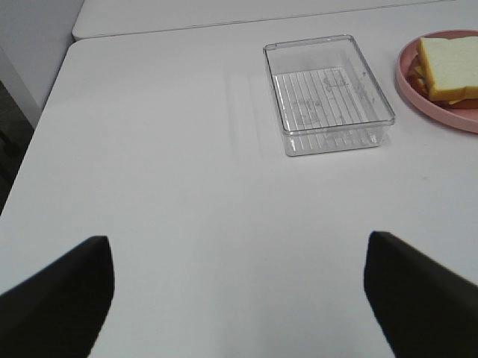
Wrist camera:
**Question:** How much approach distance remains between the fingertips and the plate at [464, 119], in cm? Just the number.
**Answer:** 33.9

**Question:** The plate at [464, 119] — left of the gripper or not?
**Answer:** No

